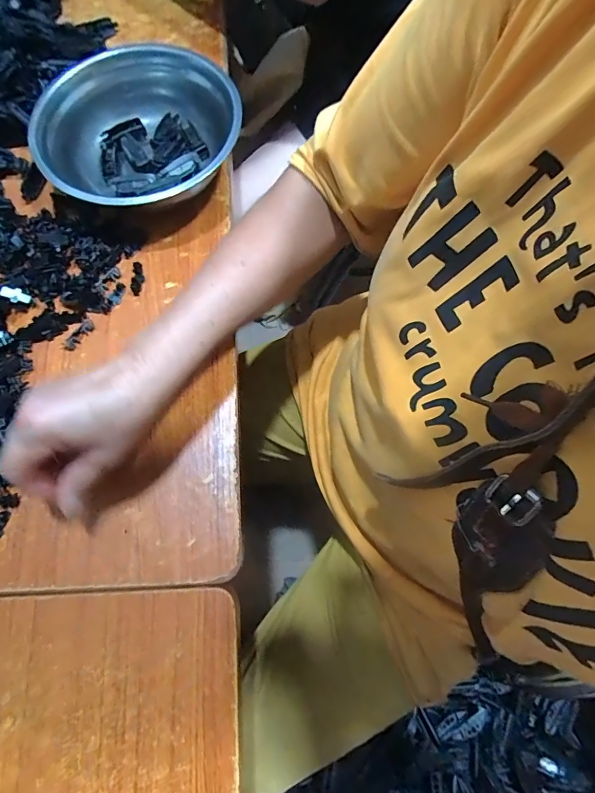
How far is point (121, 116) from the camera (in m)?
0.394
